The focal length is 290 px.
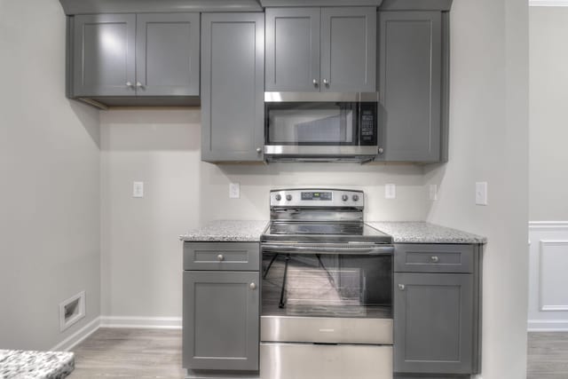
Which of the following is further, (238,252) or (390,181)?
(390,181)

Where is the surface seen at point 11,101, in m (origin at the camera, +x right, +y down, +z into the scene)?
(-1.55, -0.50, 1.64)

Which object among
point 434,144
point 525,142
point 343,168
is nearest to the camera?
point 525,142

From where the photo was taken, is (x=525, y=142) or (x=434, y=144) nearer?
(x=525, y=142)

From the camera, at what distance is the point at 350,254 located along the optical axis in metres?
1.69

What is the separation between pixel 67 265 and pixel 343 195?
2.07 meters

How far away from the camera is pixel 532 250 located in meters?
2.32

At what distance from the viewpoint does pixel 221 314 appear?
1.67m

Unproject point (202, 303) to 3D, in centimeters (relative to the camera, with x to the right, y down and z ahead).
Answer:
(-47, 66, 168)

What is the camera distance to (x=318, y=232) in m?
1.82

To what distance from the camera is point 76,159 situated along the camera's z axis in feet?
6.97

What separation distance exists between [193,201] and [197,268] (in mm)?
831

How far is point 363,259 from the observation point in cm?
171

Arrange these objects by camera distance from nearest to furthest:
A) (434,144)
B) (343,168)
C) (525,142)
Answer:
(525,142), (434,144), (343,168)

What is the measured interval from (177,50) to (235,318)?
5.90 feet

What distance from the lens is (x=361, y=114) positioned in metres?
1.90

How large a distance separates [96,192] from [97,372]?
1293mm

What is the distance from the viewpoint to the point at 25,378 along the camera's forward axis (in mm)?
487

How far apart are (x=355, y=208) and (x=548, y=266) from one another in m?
1.62

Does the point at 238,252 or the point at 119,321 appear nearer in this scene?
the point at 238,252

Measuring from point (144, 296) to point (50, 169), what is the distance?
120 centimetres

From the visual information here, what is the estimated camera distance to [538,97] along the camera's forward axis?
2332 millimetres

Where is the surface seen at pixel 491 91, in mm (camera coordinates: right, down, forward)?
(1135, -534, 1584)
